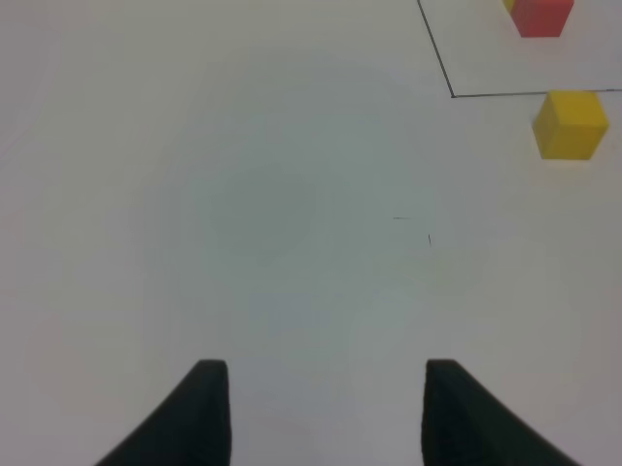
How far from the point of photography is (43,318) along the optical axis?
315 mm

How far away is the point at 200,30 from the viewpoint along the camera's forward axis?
0.504 meters

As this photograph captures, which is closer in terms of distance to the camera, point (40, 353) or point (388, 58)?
point (40, 353)

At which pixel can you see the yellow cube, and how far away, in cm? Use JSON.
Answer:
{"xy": [570, 124], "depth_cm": 38.6}

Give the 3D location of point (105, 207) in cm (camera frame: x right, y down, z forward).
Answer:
(-12.7, -1.4, 36.9)

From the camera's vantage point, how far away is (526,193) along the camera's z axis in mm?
384

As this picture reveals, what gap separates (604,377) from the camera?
0.300m

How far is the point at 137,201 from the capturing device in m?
0.372

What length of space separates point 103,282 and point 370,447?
0.555 feet

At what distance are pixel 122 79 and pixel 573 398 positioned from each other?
37.5 centimetres

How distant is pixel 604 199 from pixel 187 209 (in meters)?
0.266

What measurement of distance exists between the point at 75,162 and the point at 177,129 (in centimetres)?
7.1

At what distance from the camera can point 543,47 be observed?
1.629 feet

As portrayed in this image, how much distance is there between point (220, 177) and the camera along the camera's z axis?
0.388 m

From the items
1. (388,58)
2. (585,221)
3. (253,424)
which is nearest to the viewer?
(253,424)

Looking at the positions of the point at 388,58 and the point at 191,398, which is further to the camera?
the point at 388,58

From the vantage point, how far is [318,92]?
1.478 feet

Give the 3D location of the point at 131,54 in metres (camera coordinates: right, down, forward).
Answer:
(-0.143, -0.140, 0.478)
